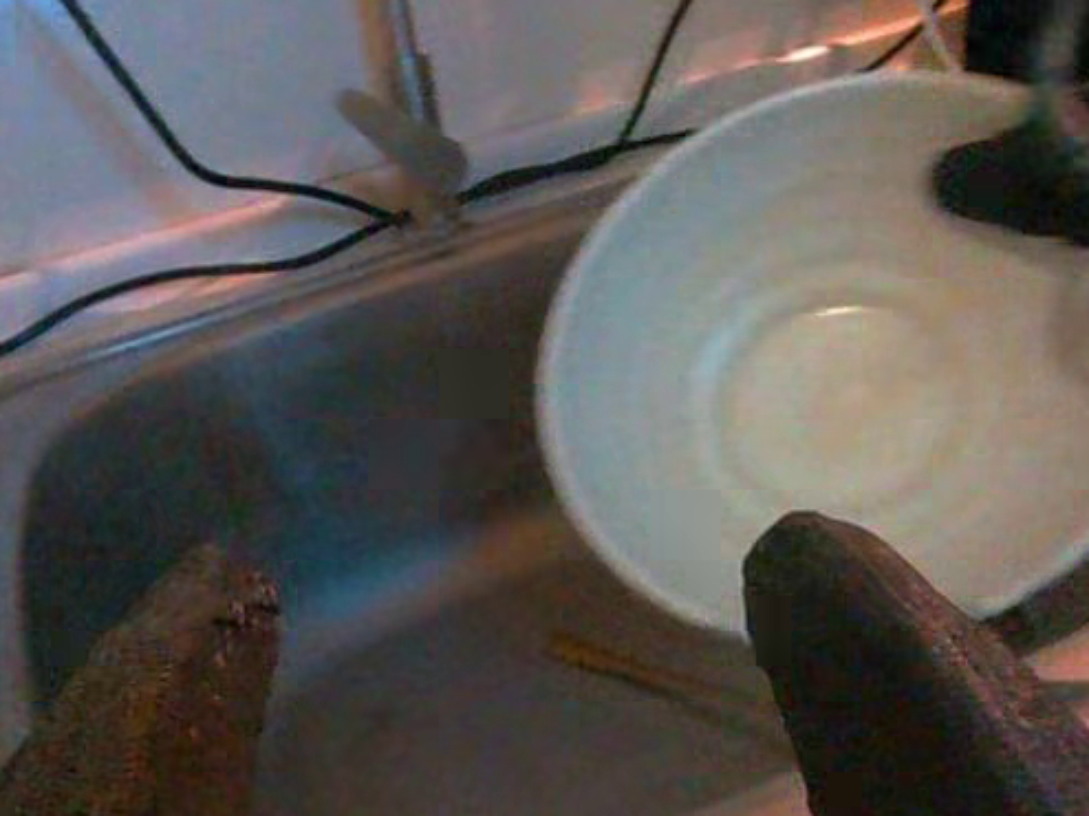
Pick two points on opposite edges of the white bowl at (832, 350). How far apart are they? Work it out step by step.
Real size ≈ 15.5 cm
Opposite edges: (540, 371), (1079, 333)
Apparent size = √((1079 − 540)² + (371 − 333)²) = 540 px
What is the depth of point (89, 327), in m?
0.47
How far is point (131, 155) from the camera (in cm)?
46.9
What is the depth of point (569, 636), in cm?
45.6
